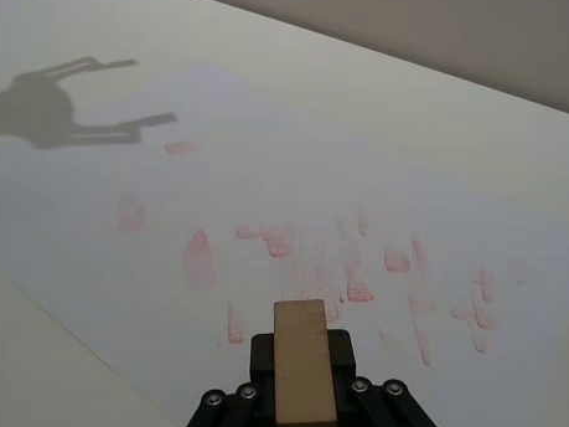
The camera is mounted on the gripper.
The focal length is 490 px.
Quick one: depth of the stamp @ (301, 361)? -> roughly 5.8 inches
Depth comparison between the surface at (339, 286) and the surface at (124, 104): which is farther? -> the surface at (124, 104)
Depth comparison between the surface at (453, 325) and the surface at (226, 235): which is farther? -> the surface at (226, 235)
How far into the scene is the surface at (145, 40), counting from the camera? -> roughly 15.7 inches
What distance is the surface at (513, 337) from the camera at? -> roughly 8.1 inches
